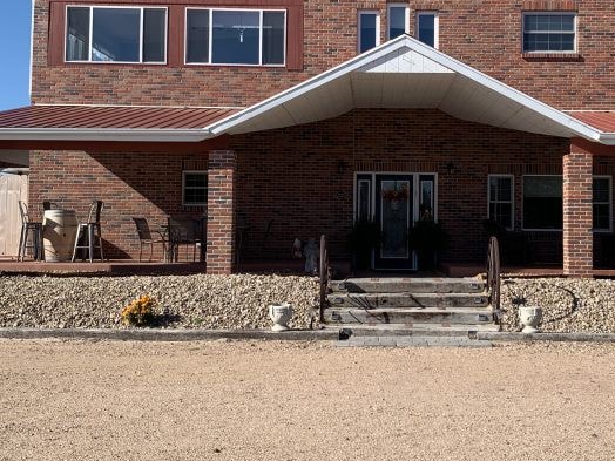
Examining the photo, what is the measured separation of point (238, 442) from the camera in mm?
6446

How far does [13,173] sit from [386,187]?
39.7 ft

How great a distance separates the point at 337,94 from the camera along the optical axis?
1453 centimetres

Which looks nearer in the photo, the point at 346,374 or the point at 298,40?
the point at 346,374

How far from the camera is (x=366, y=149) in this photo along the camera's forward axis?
660 inches

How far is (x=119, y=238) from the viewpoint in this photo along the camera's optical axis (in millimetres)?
17179

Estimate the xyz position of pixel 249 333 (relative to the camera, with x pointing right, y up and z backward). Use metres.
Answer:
(-0.77, -1.39, -11.52)

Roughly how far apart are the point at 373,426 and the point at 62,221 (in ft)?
37.5

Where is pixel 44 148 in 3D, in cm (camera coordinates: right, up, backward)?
(-440, 139, -1438)

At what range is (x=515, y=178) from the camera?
16710 mm

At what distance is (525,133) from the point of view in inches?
653

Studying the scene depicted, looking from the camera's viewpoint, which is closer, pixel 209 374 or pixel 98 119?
pixel 209 374

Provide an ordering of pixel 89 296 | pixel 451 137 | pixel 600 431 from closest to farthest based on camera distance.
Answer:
pixel 600 431 → pixel 89 296 → pixel 451 137

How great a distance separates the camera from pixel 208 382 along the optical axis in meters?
8.69

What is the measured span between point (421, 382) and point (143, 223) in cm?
973

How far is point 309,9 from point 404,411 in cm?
1166

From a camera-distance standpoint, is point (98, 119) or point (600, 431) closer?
point (600, 431)

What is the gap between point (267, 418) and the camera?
7177 millimetres

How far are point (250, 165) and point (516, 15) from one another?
633 cm

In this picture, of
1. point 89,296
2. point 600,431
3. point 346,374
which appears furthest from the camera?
point 89,296

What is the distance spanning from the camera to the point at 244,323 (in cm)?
1197

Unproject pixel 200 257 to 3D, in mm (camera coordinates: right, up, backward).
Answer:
(-2077, -511, -16607)

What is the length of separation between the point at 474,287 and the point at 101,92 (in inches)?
354
